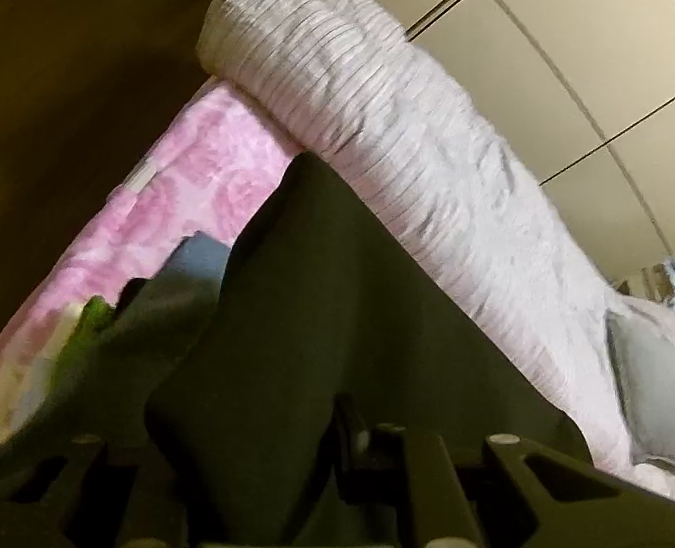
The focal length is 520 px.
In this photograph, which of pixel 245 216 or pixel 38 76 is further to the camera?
pixel 38 76

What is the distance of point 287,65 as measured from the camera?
2.192ft

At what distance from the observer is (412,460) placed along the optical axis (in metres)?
0.086

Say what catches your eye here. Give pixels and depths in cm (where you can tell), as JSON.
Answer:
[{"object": "pink blanket", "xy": [198, 174], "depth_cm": 58.3}, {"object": "folded black garment", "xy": [338, 307]}, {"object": "rolled white duvet", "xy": [380, 98], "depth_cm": 70.9}]

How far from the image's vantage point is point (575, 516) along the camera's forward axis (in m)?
0.065

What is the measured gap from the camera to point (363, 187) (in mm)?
724

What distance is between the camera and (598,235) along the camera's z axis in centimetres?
218.7

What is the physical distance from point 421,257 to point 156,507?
703 mm

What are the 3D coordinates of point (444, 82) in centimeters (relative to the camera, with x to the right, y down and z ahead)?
(23.3, -41.0, 106.0)

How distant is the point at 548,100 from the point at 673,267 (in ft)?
2.920

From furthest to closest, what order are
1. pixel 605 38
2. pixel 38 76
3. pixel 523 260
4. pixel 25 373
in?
pixel 605 38 > pixel 38 76 > pixel 523 260 > pixel 25 373

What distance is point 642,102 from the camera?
5.576 ft

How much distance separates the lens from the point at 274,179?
67.8 cm

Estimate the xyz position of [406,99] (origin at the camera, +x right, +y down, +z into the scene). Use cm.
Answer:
(10.8, -26.7, 76.9)

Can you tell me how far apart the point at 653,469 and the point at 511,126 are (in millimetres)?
1427

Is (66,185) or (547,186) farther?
(547,186)

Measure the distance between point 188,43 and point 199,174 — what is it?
1207mm

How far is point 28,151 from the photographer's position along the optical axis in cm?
100.3
